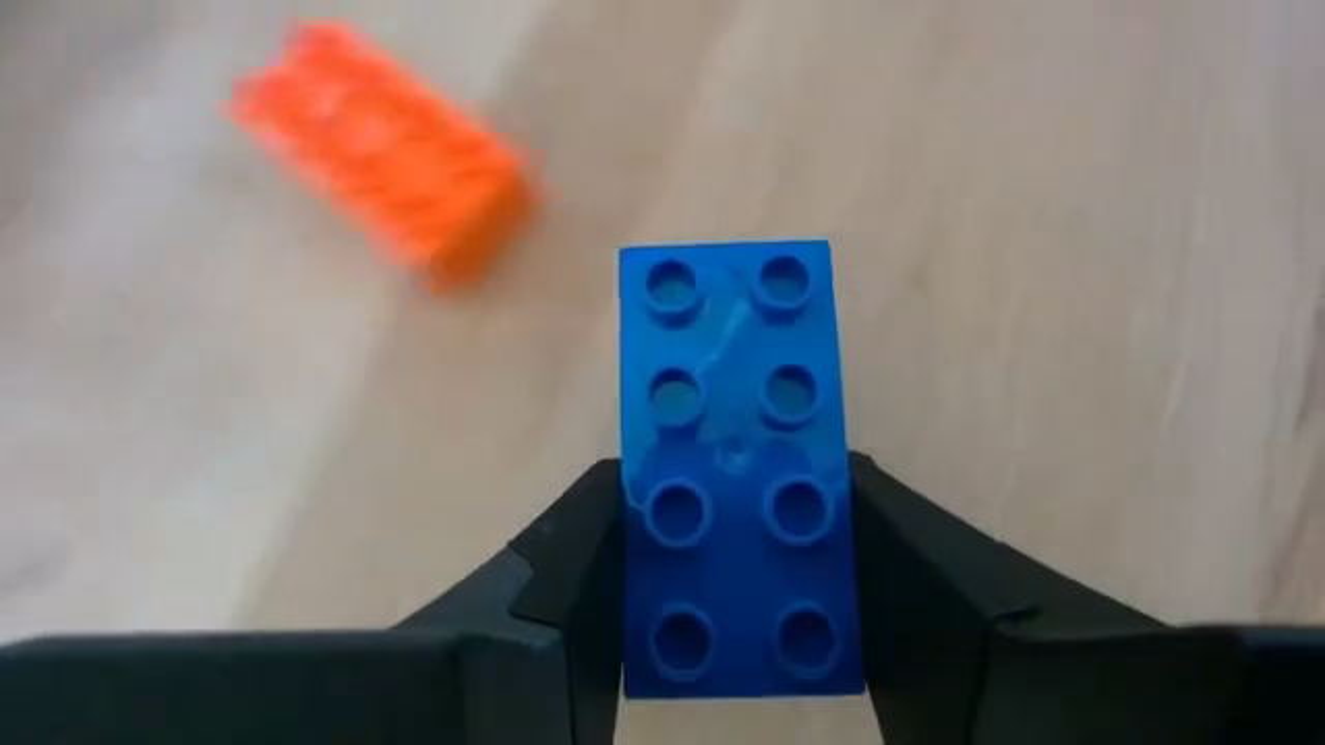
**Question:** After a left-right flip of the picture, where would the orange studded brick at column 381, row 143 sit relative to the blue eight-stud plastic brick at column 738, row 466: left or right?
**Answer:** right

**Question:** With the camera held level facing south, which way from centre lies the orange studded brick at column 381, row 143, west or east?
**Answer:** east

**Question:** Does the blue eight-stud plastic brick at column 738, row 466 fail to be nearer the lens than the orange studded brick at column 381, row 143?
**Answer:** no

**Question:** Which of the orange studded brick at column 381, row 143 or the blue eight-stud plastic brick at column 738, row 466 could a straight wire from the camera reach using the shorter length?
**Answer:** the blue eight-stud plastic brick

**Question:** Sweeping your gaze down the frame from its upper edge, which would you notice first, the blue eight-stud plastic brick at column 738, row 466 or the orange studded brick at column 381, row 143?
**Answer:** the orange studded brick

